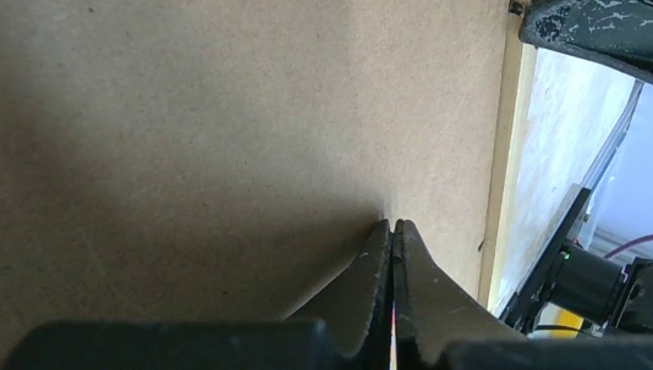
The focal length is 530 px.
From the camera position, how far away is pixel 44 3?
0.066 m

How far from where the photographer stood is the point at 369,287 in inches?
3.76

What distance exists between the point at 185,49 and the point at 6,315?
45mm

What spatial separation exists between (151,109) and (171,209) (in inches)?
0.76

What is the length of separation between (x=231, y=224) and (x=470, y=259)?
16.4 cm

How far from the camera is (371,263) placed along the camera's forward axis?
0.109m

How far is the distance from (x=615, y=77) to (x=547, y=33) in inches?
13.34

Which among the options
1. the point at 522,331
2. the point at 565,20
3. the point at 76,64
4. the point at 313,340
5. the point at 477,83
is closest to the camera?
the point at 313,340

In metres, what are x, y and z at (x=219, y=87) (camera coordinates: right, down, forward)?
(-0.018, -0.017, 0.092)

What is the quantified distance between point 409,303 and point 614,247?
2.873 feet

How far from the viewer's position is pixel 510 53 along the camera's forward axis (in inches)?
7.14

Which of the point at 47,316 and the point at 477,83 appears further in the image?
the point at 477,83

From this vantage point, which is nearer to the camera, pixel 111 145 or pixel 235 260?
pixel 111 145

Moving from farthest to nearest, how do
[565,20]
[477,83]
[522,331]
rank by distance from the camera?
1. [522,331]
2. [477,83]
3. [565,20]

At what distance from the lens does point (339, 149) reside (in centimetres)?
12.7

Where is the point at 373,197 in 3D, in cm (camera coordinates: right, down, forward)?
(1.4, 0.3, 15.0)

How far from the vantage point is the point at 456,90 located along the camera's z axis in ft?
0.543

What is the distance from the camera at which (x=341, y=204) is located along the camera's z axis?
0.138 m

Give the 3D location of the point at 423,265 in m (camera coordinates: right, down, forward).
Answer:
(0.020, 0.016, 0.107)

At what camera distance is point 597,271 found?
47.2cm

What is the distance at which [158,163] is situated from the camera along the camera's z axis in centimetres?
8.9

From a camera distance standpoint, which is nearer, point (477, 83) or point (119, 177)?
point (119, 177)

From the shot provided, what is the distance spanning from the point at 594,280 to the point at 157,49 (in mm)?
490
